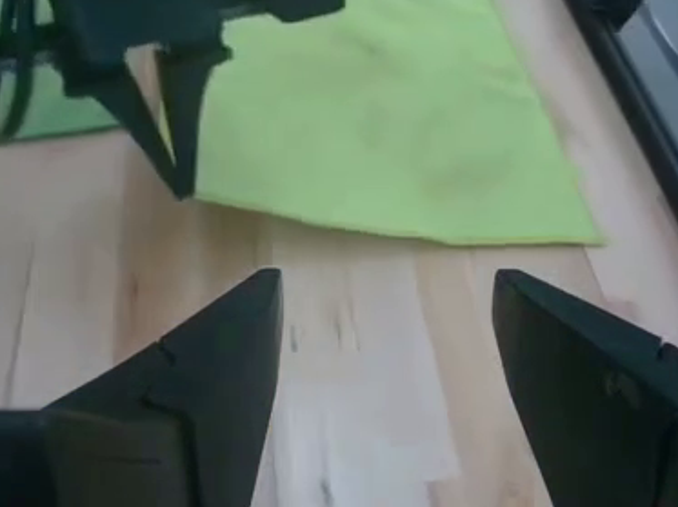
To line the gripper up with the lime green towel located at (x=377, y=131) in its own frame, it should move 21 mm right and 56 mm down.
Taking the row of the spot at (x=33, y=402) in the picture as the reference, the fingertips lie above it.
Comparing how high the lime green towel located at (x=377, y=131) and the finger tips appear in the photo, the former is higher.
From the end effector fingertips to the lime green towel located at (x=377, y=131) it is 323 mm.
